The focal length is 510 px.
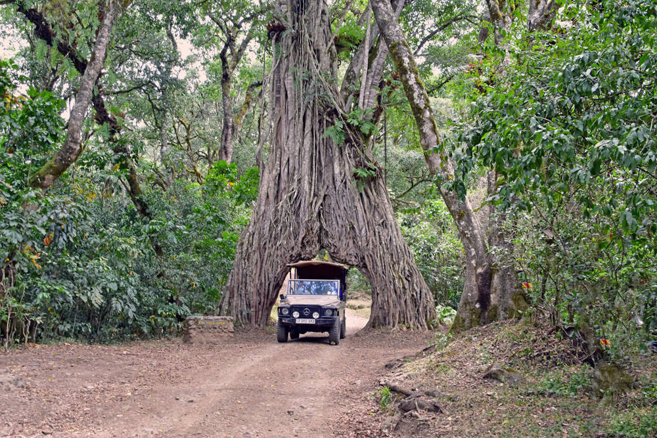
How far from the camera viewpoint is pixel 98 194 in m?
13.7

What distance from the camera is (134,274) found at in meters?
12.1

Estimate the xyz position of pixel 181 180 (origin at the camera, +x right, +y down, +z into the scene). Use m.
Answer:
(-4.67, -1.21, 16.17)

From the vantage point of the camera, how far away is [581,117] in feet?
14.5

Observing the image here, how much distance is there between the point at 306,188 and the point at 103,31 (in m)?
6.22

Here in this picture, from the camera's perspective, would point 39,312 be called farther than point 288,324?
No

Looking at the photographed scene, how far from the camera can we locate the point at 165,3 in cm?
1593

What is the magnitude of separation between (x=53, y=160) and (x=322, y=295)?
6.84m

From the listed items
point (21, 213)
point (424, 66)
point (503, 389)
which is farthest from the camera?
point (424, 66)

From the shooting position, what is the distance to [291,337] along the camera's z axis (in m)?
13.2

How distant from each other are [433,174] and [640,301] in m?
3.98

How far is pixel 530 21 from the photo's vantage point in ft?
28.8

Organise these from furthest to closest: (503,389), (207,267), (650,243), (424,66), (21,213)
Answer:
(424,66) > (207,267) > (21,213) > (503,389) > (650,243)

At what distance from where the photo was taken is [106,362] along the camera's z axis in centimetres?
883

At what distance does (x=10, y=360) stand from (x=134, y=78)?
1178 cm

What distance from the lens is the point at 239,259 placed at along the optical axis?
13977 millimetres

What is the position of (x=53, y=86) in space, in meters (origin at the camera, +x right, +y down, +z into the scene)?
(-8.64, -4.17, 16.05)

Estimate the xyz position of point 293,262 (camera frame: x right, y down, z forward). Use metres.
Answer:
(-0.96, 1.20, 13.97)

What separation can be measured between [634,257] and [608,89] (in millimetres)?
2026

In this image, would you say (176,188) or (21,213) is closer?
(21,213)

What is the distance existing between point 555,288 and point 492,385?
146 cm

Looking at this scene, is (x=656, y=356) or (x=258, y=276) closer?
(x=656, y=356)

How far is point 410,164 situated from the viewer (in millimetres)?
25406
